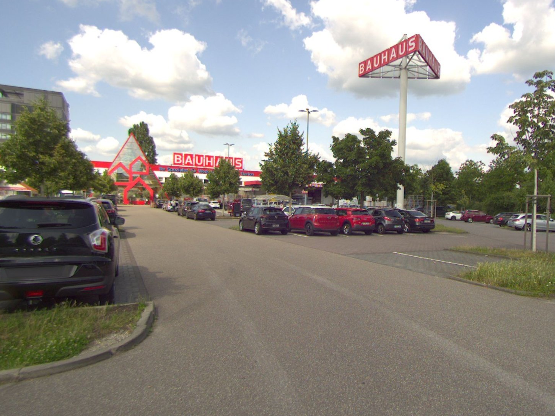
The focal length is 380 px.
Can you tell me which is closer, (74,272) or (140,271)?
(74,272)

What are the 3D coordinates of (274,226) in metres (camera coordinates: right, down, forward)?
(-0.12, 0.92, 19.55)

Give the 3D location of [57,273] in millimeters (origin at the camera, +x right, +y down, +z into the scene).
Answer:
(-2789, 798, 5025)

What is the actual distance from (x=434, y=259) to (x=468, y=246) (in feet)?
12.3

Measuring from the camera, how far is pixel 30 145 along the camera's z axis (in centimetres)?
1835

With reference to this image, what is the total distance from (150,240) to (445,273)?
10495mm

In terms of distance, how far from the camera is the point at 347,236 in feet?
57.4

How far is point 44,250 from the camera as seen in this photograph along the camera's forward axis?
5.06 metres

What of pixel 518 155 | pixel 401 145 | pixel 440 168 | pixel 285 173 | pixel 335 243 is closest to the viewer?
pixel 518 155

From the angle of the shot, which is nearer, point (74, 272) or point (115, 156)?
point (74, 272)

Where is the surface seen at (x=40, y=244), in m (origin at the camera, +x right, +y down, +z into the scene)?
(-2.99, 0.45, 5.03)

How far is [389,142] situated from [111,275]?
73.8 ft

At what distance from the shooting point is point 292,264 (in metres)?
9.10

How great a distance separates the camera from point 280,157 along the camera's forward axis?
24.2m

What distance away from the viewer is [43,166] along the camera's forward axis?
18.5m

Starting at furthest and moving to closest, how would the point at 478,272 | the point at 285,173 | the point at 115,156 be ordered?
the point at 115,156 → the point at 285,173 → the point at 478,272

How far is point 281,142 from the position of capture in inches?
942

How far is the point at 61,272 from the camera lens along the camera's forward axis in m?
5.05

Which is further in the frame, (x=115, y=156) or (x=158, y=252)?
(x=115, y=156)

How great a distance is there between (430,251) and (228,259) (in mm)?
6938

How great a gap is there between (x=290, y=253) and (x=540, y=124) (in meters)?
8.78

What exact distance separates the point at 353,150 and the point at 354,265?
17.5 meters

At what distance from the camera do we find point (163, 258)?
10.2 metres
